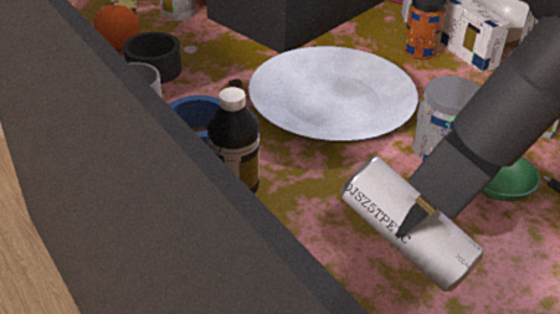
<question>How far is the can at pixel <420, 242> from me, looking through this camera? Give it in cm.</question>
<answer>56.3 cm</answer>
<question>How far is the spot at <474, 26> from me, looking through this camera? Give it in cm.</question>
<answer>102.4 cm</answer>
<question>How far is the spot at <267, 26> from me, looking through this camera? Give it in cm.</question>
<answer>107.0 cm</answer>
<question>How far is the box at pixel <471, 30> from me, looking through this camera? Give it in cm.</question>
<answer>103.5 cm</answer>
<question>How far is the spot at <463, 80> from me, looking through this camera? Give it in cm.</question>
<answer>83.3 cm</answer>
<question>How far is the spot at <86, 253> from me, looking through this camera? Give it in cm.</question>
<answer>116.3 cm</answer>
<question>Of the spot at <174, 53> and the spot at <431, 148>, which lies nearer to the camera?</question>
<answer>The spot at <431, 148></answer>
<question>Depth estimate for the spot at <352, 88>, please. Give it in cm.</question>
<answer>99.2 cm</answer>
